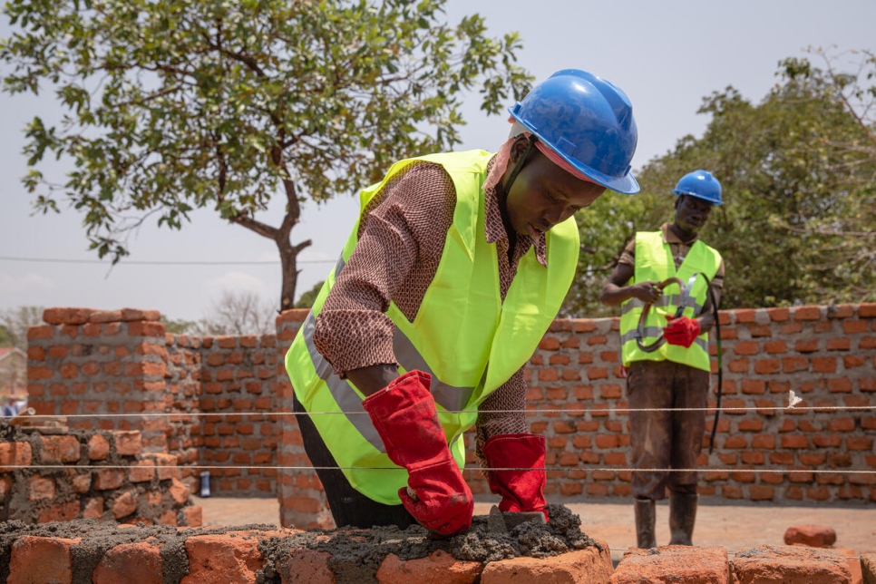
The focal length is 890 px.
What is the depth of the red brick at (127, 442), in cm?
520.7
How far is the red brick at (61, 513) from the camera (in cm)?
465.2
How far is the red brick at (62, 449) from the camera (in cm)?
467.2
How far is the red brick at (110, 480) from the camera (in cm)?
501.2
